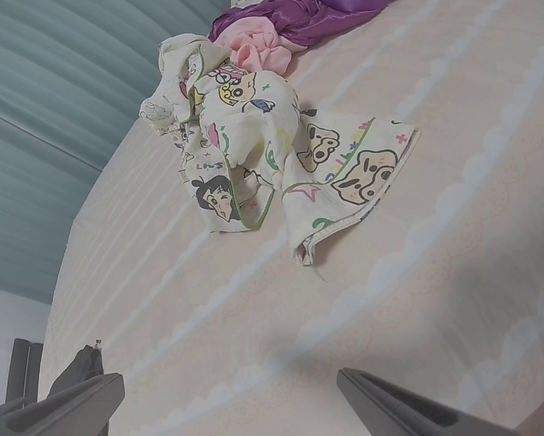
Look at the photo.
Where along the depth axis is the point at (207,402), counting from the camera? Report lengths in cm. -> around 14.0 centimetres
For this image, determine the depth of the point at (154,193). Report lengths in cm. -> around 39.3 centimetres
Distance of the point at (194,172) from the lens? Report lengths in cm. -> around 20.6 centimetres
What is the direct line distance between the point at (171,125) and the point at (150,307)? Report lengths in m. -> around 0.281 metres
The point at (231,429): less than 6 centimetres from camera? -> no
